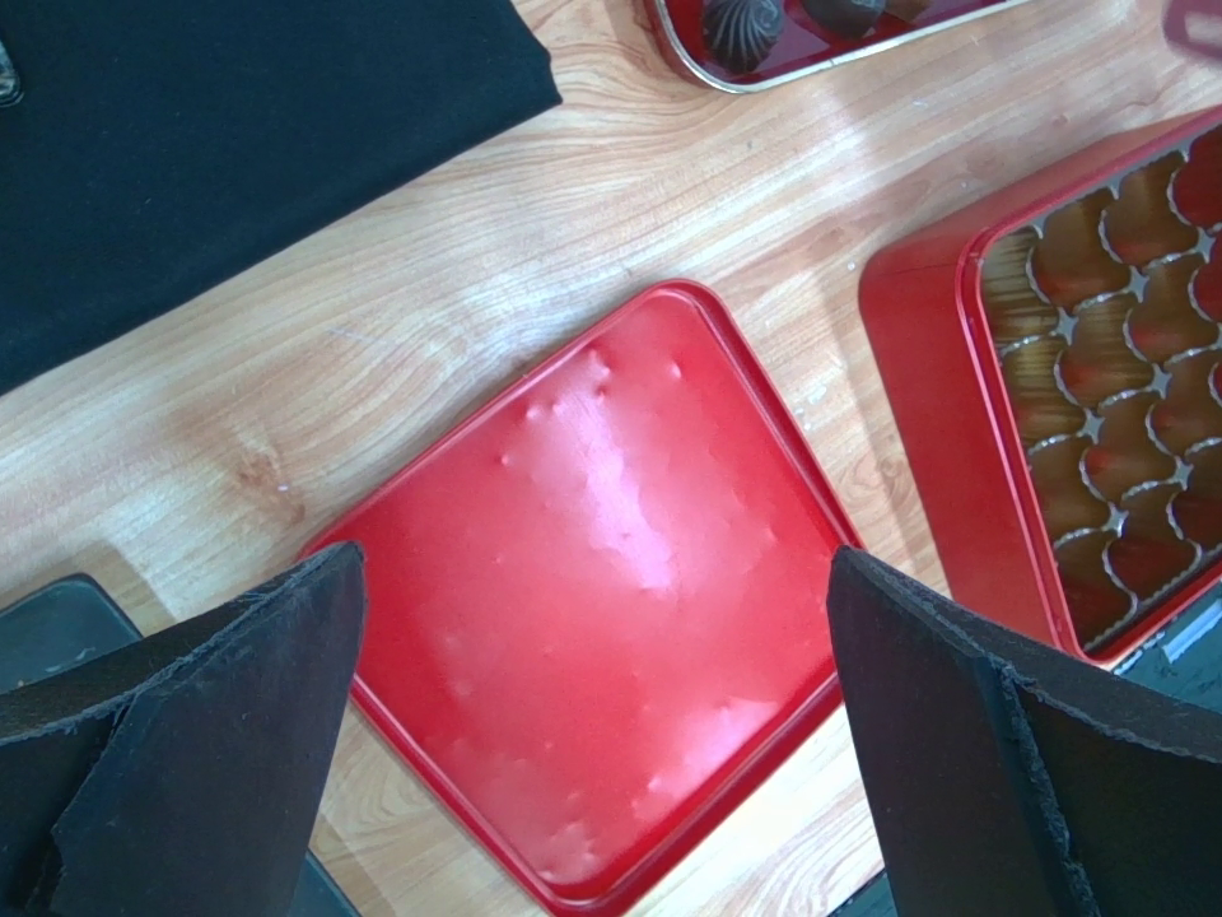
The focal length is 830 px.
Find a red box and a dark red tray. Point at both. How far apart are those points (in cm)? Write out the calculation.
Red box: pixel (1100, 303), depth: about 33.4 cm
Dark red tray: pixel (596, 676), depth: about 31.0 cm
Offset across the image: about 25.2 cm
Depth offset = 33.4 - 31.0 = 2.4 cm
Distance = sqrt(offset across the image^2 + depth offset^2) = sqrt(25.2^2 + 2.4^2) = 25.3 cm
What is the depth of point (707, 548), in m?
0.322
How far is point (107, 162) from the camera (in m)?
0.228
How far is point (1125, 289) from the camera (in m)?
0.335
